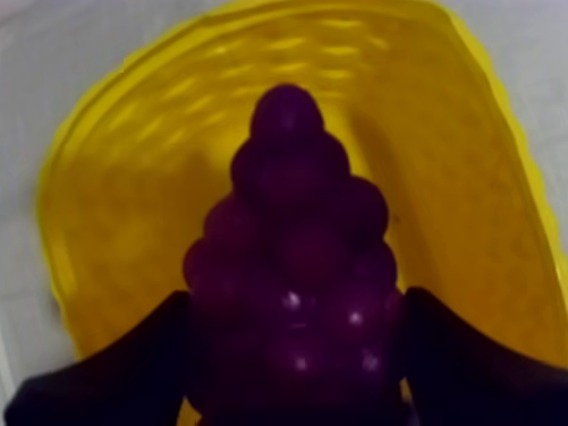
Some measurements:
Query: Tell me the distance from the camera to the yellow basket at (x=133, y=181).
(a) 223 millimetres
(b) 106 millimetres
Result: (a) 223 millimetres
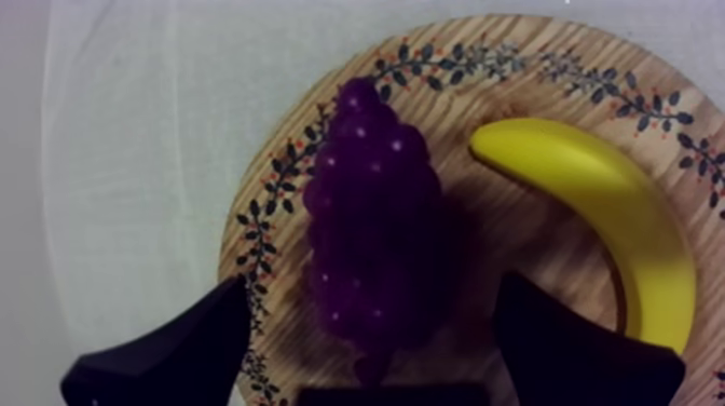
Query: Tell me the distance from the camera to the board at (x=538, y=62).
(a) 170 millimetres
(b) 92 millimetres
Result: (a) 170 millimetres
